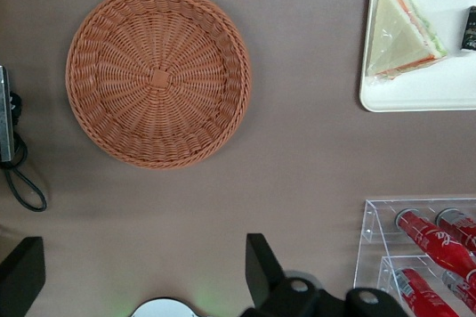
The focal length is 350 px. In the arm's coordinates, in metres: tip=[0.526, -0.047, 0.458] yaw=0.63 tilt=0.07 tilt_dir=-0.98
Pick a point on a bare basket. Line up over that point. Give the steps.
Bare basket: at (158, 75)
Spot straight below the gripper: (185, 94)
Gap right in the image ≈ -0.045 m
Gap up in the image ≈ 0.034 m
Image right, in the arm's axes = (cos(yaw), sin(yaw)) = (cos(0.63), sin(0.63)) = (0.808, 0.589)
Image up, in the arm's axes = (-sin(yaw), cos(yaw)) = (-0.589, 0.808)
Move = gap right × image right + gap up × image up = -0.045 × (0.808, 0.589) + 0.034 × (-0.589, 0.808) = (-0.056, 0.001) m
New position = tip + move = (0.526, -0.047) + (-0.056, 0.001) = (0.470, -0.046) m
Length of the move = √((-0.056)² + 0.001²) = 0.056 m
Lined up to begin with (within 0.02 m)? 0.056 ≥ 0.02, so no
